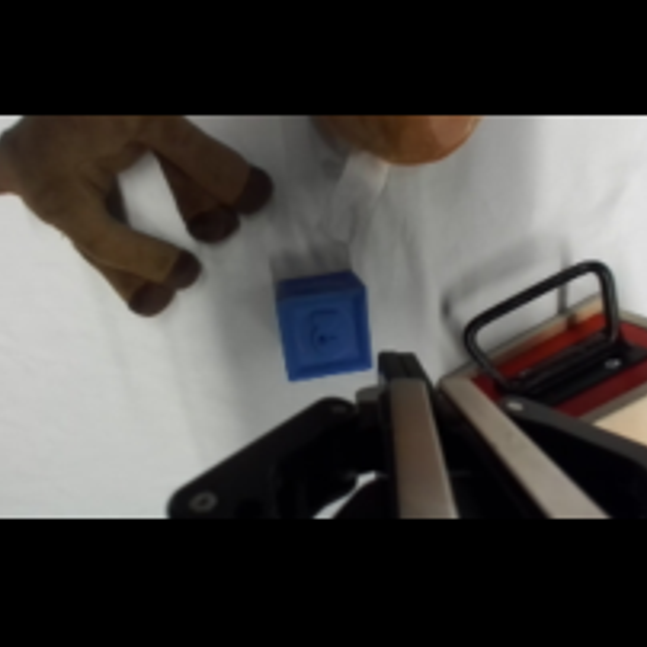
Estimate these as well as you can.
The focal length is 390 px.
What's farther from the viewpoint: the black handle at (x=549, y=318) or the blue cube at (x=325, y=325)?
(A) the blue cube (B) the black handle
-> B
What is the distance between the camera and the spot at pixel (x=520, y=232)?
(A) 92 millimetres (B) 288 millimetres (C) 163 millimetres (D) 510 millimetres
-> B
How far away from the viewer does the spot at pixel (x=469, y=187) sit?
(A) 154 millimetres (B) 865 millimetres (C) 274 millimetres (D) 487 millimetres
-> C
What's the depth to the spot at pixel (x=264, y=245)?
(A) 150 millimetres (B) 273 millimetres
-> B
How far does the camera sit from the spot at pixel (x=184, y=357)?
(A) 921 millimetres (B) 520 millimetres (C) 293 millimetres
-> C
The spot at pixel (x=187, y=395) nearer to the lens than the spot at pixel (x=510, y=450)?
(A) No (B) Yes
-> A
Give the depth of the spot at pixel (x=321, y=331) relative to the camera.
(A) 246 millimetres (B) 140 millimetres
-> A
